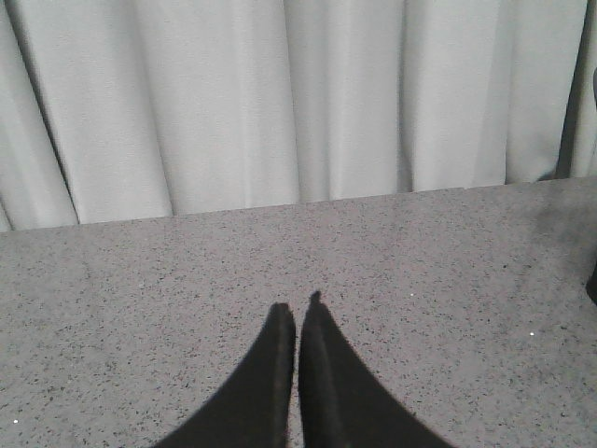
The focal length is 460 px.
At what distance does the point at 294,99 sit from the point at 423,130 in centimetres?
16.9

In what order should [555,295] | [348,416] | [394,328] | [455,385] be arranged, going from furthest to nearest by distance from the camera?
[555,295] > [394,328] > [455,385] > [348,416]

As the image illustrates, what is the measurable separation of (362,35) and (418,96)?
114 mm

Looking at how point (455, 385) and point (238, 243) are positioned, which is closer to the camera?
point (455, 385)

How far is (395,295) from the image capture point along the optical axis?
0.420 m

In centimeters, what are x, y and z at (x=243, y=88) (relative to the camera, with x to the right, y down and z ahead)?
(-5.8, -12.4, 48.7)

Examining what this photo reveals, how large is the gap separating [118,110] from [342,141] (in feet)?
0.825

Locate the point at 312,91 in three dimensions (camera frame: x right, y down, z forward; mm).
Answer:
(15, -133, 538)

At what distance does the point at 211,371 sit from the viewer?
347 mm

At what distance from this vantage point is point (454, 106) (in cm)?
55.9

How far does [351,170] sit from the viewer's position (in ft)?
1.873

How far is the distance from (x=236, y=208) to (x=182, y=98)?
0.146m

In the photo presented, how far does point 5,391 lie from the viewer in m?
0.334

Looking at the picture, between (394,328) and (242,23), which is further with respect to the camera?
(242,23)

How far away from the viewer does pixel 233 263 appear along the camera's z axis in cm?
46.7

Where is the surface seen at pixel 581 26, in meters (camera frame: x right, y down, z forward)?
(0.348, -0.220, 0.571)

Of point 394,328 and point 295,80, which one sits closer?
point 394,328

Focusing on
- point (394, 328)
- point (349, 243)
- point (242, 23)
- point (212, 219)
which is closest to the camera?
point (394, 328)

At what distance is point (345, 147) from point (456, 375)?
11.56 inches

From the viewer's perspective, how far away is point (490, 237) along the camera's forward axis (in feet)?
1.657

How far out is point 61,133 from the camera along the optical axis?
1.588 ft

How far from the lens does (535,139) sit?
0.644 metres

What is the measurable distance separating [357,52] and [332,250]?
216 mm
